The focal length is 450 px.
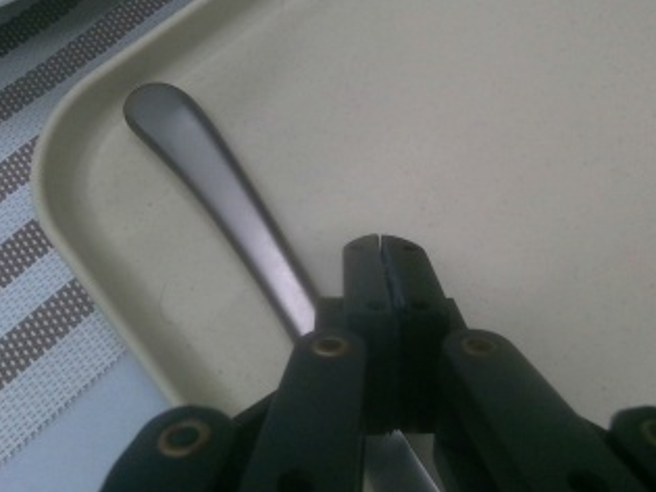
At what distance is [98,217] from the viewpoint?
4.90 inches

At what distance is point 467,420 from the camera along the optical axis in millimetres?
61

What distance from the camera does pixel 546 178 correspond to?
0.123m

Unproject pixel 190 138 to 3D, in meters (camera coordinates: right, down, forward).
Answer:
(-0.038, -0.030, 0.126)

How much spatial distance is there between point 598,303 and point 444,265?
0.040 metres

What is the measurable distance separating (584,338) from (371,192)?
6.6 cm

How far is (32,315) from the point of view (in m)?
0.121

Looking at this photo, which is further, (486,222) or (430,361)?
(486,222)

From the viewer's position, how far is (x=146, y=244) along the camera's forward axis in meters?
0.123

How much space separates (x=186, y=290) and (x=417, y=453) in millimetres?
69

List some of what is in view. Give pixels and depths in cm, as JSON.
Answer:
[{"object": "spoon", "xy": [207, 174], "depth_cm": 12.3}]

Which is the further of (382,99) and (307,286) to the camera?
(382,99)

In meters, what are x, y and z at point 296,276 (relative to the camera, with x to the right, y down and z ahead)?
(-0.008, 0.007, 0.111)

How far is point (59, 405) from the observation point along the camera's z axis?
0.114m

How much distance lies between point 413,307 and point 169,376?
6.1 cm

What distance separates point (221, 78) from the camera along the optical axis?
0.445 ft

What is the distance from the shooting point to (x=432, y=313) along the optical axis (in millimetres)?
76
